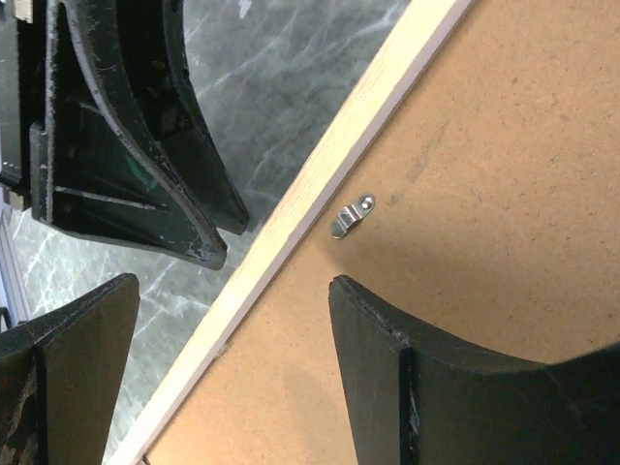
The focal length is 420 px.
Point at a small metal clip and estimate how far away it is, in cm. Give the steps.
Location: (352, 215)
Endpoints: (331, 233), (372, 195)
Apparent size = sqrt((372 - 331)^2 + (233 - 195)^2) = 56 px
Real size: about 2.3 cm
Depth = focal length * real size / apparent size = 420 * 2.3 / 56 = 17.2 cm
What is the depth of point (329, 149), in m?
0.163
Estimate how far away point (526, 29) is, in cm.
12.3
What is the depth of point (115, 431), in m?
0.340
